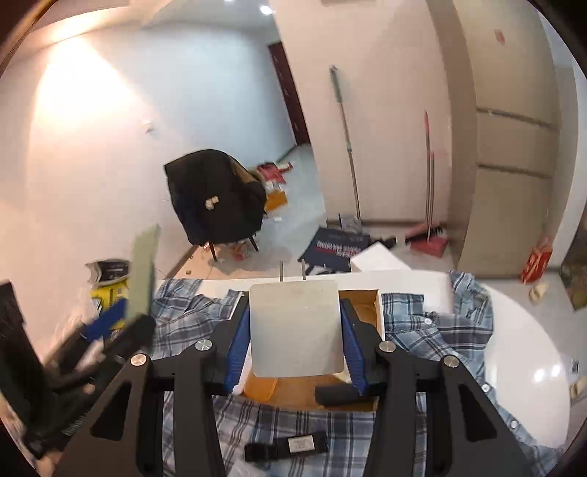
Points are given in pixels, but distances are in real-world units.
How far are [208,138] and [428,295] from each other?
97.41 inches

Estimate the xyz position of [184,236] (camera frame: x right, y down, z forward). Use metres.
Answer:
(-1.033, -0.083, 1.995)

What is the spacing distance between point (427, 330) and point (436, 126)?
1293mm

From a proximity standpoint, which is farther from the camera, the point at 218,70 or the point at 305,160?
the point at 305,160

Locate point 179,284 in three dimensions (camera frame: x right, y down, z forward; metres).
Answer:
(-0.289, 0.100, 0.521)

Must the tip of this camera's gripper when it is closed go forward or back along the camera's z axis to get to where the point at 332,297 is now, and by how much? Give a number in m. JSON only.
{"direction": "back", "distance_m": 0.019}

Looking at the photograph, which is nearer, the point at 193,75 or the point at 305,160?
the point at 193,75

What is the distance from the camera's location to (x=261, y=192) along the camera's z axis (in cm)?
140.5

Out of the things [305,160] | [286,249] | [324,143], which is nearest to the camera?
[324,143]

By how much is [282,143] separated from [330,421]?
393.6 cm

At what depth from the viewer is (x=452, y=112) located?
2.879 ft

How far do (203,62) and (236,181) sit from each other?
1.910 m

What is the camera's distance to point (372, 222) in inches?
63.77

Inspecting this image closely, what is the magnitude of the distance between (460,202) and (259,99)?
3.123 metres

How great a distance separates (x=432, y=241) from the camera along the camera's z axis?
127.1cm

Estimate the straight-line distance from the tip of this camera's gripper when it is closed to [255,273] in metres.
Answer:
1.526

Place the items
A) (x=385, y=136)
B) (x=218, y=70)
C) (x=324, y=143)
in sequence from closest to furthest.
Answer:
(x=385, y=136) < (x=324, y=143) < (x=218, y=70)

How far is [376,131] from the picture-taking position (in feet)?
3.900

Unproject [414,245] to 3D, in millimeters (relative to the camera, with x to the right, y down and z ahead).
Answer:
(793, 1, 1316)

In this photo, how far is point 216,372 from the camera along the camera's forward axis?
68mm

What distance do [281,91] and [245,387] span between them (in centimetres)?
440.6

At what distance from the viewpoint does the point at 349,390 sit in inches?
7.88

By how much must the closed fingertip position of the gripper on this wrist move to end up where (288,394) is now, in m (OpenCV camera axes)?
(-0.007, 0.175, 0.140)

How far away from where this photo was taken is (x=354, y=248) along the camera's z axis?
1.504 metres

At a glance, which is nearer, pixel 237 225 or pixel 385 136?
pixel 385 136

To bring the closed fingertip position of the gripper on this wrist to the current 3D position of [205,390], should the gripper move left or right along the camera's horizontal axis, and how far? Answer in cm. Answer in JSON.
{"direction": "left", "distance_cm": 2.9}

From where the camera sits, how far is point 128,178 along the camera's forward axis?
4.549 feet
